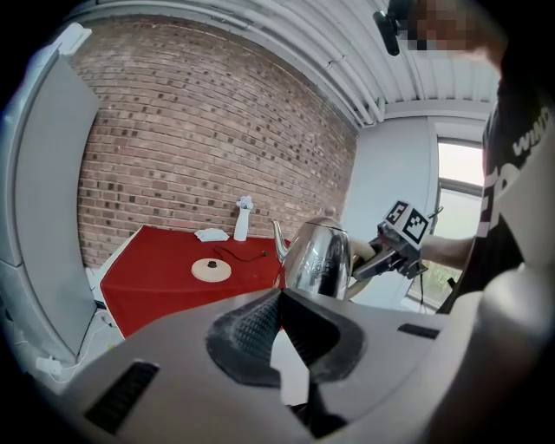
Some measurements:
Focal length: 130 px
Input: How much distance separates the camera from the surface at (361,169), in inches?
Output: The distance from the camera to the surface at (361,169) is 66.4in.
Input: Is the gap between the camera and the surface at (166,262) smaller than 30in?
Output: yes
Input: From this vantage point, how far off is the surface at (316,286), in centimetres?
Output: The distance between the lens and the surface at (316,286) is 20.1cm.
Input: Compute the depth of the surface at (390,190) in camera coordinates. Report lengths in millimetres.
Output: The z-distance from the camera to the surface at (390,190) is 1348mm.
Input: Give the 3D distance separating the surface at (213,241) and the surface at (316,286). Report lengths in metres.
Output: A straight line from the surface at (213,241) to the surface at (316,286) would be 0.772m long.
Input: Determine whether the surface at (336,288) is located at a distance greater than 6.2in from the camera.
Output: yes
